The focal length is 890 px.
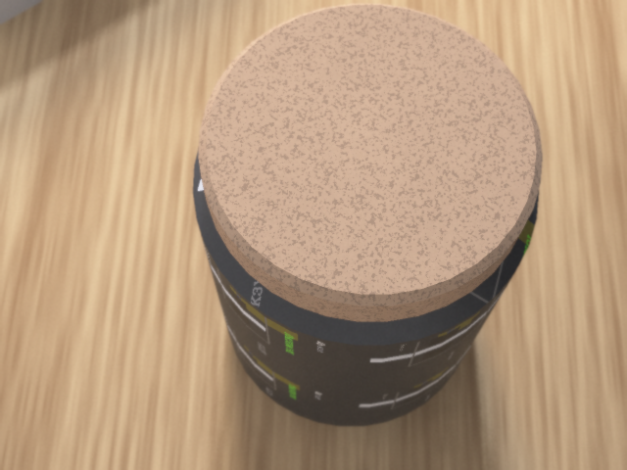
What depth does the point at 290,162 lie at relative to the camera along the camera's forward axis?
0.663 ft

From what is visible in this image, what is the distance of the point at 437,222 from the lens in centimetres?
19.6

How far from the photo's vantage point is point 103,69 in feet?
1.172

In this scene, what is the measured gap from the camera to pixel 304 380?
24.9 cm

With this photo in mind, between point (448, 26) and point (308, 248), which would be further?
point (448, 26)

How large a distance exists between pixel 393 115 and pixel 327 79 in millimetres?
18

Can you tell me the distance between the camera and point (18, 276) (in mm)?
322

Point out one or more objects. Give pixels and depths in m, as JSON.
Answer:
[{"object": "jar", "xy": [363, 206], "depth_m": 0.198}]

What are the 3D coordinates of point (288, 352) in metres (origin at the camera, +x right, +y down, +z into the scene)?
(-0.006, 0.031, 0.229)

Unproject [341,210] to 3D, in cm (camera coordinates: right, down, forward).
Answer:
(0.6, -0.6, 19.7)

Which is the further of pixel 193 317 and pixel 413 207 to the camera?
pixel 193 317

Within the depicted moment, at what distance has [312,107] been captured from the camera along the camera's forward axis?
208 millimetres

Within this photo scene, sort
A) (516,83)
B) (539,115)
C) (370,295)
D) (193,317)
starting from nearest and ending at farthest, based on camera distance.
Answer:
(370,295)
(516,83)
(193,317)
(539,115)

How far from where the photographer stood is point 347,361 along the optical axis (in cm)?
22.0

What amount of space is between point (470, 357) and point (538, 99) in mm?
111

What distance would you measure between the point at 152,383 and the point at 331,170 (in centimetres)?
13.8

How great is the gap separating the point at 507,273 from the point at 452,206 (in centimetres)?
2.6

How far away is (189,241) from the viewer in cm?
32.8
